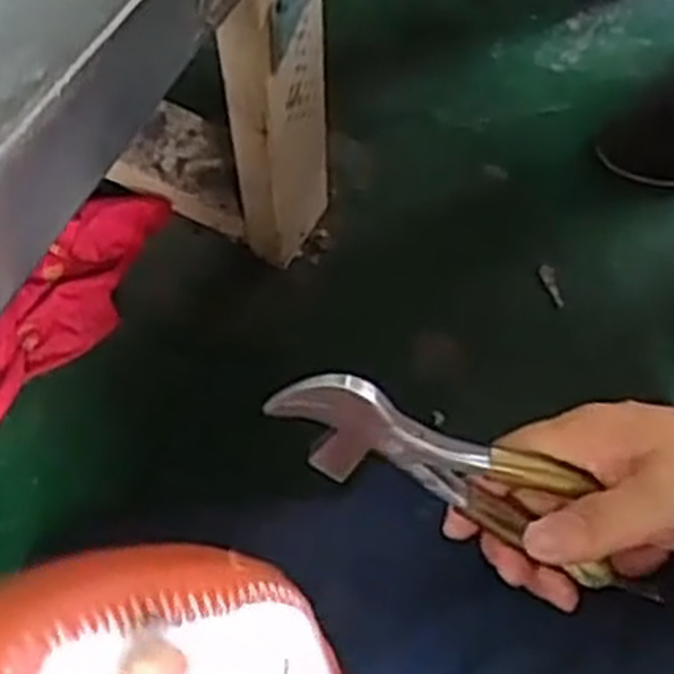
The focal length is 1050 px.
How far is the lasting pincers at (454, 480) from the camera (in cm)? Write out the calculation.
Edge pixels: (310, 450), (660, 599)
Real size ~ 16.2 cm
Apparent size = sqrt((660 - 310)**2 + (599 - 450)**2) = 380 px
Depth = focal length * real size / apparent size = 1050 * 16.2 / 380 = 44.8 cm
